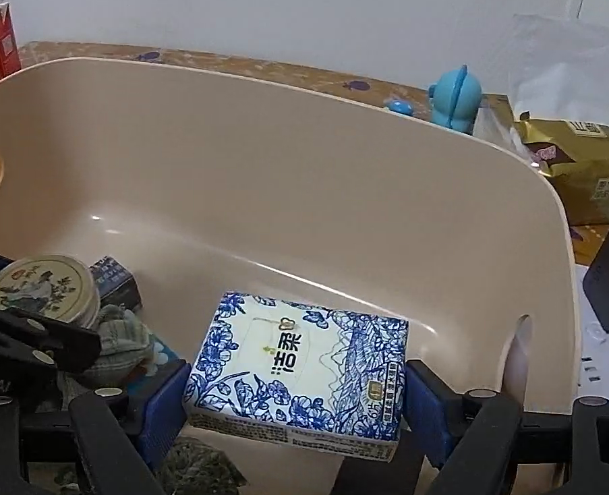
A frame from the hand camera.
Distance of point 199,270 from the lens? No need to be exact.
=> Approx. 30 centimeters.
Distance of point 574,362 from the lens? No need to be exact.
=> Approx. 13 centimeters.
Distance of point 504,430 from the lens? No need to be exact.
=> Approx. 8 centimeters.
